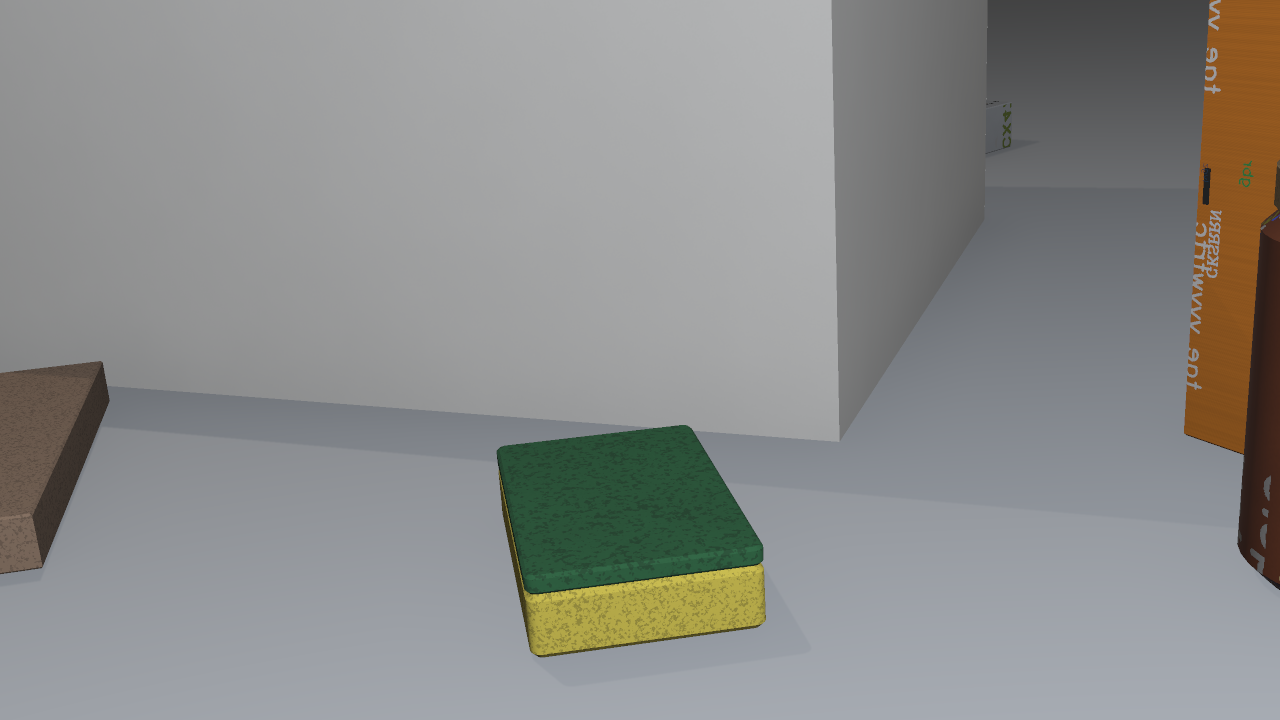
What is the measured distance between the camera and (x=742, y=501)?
499 millimetres

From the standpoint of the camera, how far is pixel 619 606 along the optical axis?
1.310 feet

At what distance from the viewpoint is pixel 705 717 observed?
1.205ft

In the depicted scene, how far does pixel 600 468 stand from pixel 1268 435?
202 millimetres

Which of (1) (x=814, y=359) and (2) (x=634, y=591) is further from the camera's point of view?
(1) (x=814, y=359)

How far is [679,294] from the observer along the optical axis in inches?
21.76

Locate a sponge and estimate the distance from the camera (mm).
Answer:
(626,541), 410 mm

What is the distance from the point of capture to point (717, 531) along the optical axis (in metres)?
0.413

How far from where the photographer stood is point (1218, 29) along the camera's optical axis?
484mm

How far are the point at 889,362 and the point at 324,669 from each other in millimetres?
318

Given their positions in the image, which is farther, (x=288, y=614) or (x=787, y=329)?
(x=787, y=329)

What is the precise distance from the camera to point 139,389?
26.21 inches

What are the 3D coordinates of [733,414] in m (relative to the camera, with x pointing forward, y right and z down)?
(0.560, 0.037, 0.022)

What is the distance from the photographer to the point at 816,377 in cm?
54.3

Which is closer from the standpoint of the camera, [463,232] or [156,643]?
[156,643]

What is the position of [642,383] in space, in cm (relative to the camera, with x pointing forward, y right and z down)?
(57.1, 0.1, 0.9)

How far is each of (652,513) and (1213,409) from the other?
8.92 inches

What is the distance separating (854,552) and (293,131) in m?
0.300
